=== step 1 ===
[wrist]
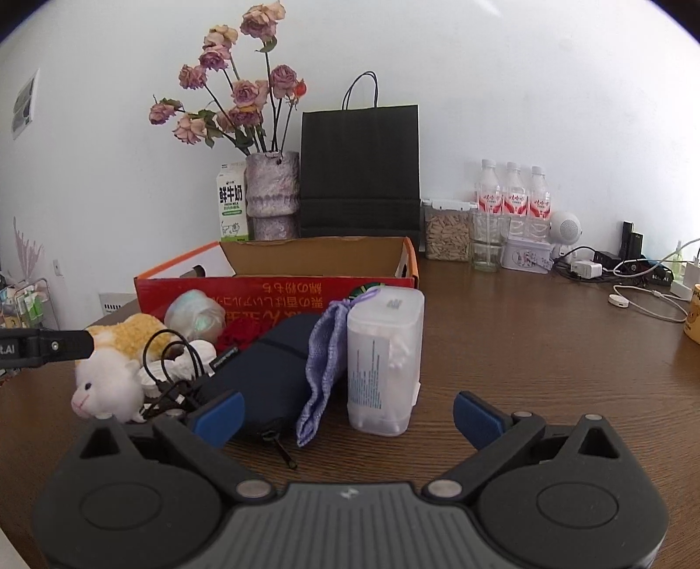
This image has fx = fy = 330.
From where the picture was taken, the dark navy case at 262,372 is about 21 centimetres away.
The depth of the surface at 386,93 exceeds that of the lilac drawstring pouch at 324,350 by 43 centimetres.
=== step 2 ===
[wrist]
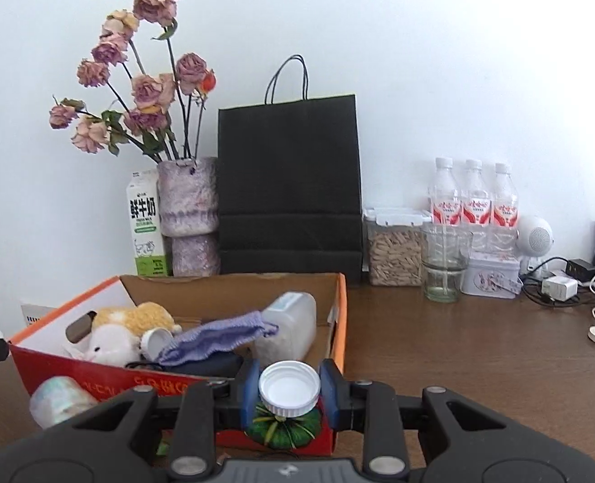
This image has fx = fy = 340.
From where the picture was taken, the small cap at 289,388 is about 11 centimetres away.
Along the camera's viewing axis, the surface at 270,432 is 21 centimetres out.
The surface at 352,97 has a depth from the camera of 51 centimetres.
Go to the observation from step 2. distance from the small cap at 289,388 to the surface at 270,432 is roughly 12 centimetres
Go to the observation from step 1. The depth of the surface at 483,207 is 63 centimetres.
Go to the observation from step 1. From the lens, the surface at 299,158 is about 70 centimetres away.
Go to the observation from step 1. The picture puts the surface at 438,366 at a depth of 29 centimetres.
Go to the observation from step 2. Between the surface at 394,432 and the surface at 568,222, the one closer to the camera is the surface at 394,432.
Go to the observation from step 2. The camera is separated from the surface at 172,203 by 61 centimetres.
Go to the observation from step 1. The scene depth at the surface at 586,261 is 56 centimetres.
